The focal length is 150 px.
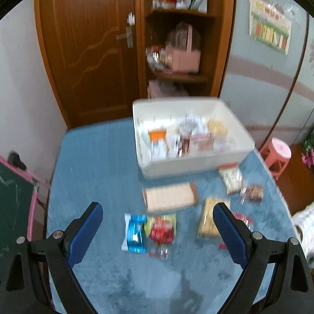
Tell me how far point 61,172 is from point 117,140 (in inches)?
8.14

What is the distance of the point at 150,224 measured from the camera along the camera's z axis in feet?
0.94

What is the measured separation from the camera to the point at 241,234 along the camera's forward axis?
0.215ft

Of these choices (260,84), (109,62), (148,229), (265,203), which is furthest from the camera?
(109,62)

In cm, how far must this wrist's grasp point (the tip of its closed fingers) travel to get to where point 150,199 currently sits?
20.6

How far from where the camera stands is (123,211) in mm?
320

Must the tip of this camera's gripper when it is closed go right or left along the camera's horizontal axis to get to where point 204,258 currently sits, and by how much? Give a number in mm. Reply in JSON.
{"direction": "right", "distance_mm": 103}

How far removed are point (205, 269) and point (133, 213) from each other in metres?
0.20

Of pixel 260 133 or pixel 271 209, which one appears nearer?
pixel 271 209

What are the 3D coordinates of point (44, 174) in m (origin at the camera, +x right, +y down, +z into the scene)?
(-0.910, 0.133, 0.951)

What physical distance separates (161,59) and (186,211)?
1.06 m

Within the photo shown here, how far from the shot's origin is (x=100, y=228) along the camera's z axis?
0.29 m

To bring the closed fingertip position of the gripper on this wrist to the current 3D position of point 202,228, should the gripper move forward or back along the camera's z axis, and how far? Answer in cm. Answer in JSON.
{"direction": "forward", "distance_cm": 13.8}

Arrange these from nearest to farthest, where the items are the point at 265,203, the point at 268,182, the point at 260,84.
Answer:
the point at 265,203
the point at 268,182
the point at 260,84

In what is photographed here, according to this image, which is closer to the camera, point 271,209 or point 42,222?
point 271,209

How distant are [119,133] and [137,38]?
0.99 m

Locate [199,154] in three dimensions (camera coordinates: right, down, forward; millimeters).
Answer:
(95, -6, 322)

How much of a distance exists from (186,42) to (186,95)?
0.45 m

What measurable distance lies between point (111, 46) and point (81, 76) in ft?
1.27

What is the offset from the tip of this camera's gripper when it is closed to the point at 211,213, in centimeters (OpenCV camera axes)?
(11.8, 7.9, 15.6)

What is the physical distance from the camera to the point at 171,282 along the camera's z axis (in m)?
0.22

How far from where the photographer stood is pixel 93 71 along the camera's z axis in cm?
108.1

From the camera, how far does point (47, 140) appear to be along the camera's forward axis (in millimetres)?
1026

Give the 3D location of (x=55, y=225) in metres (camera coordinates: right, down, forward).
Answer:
(-0.257, 0.170, 0.280)

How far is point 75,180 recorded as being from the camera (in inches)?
14.49

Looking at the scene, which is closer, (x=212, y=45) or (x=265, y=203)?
(x=265, y=203)

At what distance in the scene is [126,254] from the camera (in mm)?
255
